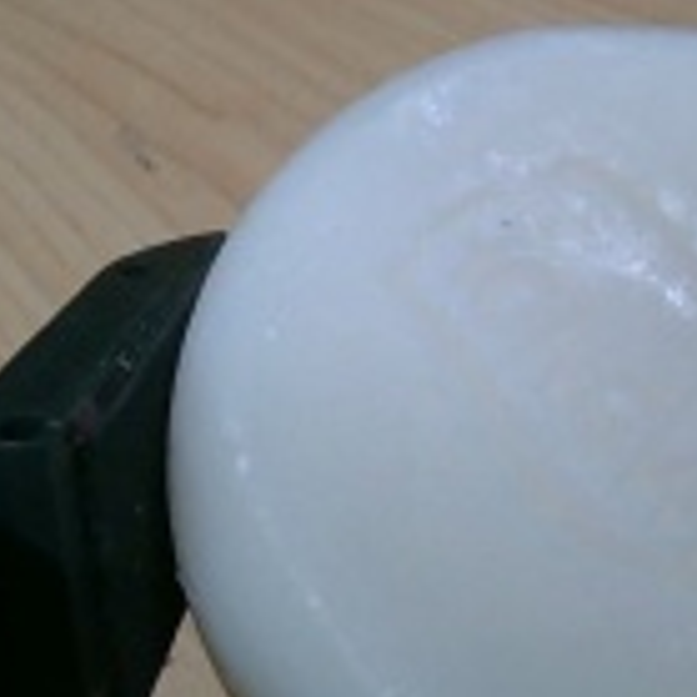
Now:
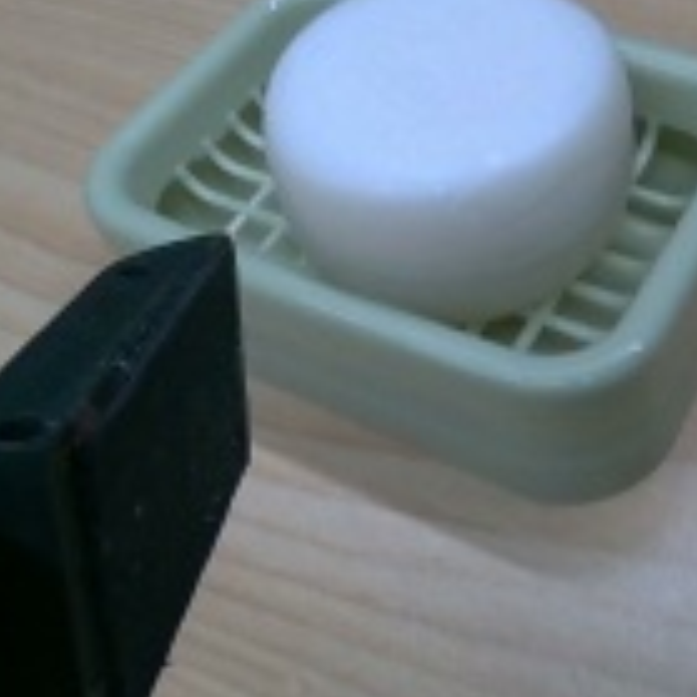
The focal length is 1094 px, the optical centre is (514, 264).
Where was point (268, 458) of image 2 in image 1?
[641, 681]
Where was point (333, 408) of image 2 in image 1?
out of view
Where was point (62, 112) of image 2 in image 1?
hidden
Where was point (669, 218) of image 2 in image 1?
out of view
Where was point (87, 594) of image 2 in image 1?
on the gripper
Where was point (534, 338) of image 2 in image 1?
out of view
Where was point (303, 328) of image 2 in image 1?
out of view
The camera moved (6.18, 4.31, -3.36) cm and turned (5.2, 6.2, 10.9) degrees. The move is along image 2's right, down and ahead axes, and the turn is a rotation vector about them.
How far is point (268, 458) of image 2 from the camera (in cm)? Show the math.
Same point in image 1: (641, 681)
Lens distortion: small
Without the rotation = (641, 681) rotated by (-5.2, -6.2, -10.9) degrees = (613, 772)
Parallax in x = 613 − 268 = 345 px
Pixels from centre = 613 − 514 = 99 px
Depth = (focal length × move right − pixels from centre × move ahead) ÷ parallax = (1094 × 6.18 − 99 × (-3.36)) ÷ 345 = (6760.92 − (-332.64)) ÷ 345 = 7093.56 ÷ 345 = 20.6 cm
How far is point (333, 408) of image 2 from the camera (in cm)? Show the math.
Same point in image 1: out of view, so can't triangulate
Depth by eye ≈ 20.7 cm
